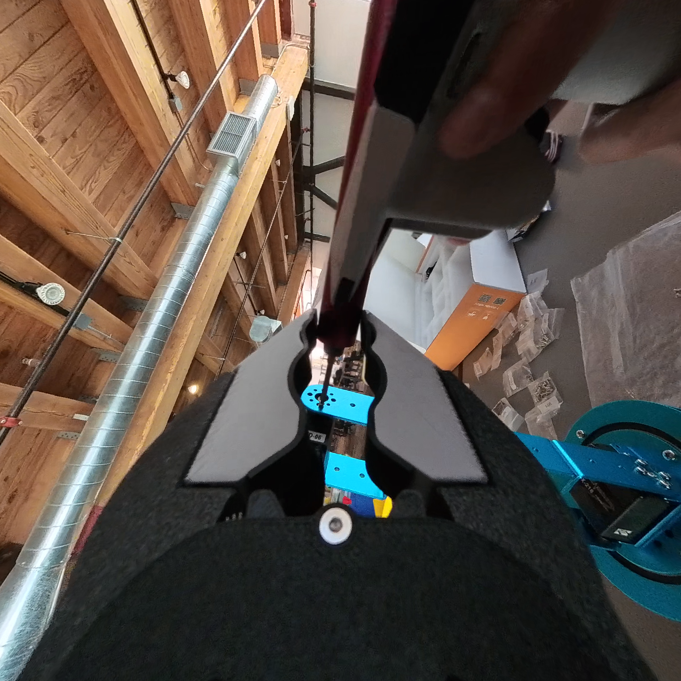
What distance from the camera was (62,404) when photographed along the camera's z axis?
2.014 m

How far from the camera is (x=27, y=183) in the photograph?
1.546 m

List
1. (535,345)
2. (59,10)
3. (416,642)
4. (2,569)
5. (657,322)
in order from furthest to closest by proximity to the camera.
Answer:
1. (2,569)
2. (59,10)
3. (535,345)
4. (657,322)
5. (416,642)

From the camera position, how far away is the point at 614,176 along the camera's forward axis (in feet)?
1.096

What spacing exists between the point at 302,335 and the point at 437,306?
1.971 feet

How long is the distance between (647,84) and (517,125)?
0.048m

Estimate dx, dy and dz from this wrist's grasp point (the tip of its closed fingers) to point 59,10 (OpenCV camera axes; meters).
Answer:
(-1.759, -2.054, 1.638)

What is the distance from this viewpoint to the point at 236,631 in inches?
1.57

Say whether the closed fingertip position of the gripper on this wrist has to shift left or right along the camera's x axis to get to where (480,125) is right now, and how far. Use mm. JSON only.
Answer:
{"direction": "right", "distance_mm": 37}

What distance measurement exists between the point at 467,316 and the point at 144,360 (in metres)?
2.523

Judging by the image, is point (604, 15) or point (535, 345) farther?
point (535, 345)

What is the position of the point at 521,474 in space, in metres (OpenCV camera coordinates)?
(0.041, 0.030, 0.064)

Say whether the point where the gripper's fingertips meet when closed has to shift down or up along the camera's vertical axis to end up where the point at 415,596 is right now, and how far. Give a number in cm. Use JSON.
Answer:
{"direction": "down", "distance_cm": 5.3}

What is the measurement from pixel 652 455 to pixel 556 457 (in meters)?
0.077

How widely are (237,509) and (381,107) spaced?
0.106 meters

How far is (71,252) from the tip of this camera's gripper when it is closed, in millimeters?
2878

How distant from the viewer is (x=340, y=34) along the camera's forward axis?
473.6 cm

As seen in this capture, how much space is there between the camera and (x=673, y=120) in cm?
8.5

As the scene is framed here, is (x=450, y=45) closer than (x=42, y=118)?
Yes

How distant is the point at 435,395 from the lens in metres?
0.084

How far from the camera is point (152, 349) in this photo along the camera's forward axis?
2332 millimetres

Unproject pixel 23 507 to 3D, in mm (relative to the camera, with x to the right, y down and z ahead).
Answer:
(-2418, 1278, 2183)

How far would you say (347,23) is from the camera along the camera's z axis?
460.9 cm

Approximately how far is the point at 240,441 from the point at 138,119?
339.8 cm

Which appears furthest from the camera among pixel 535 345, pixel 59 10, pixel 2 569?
pixel 2 569

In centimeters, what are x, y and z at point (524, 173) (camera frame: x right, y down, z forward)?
(5.5, -5.0, 8.6)

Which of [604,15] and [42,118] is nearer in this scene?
[604,15]
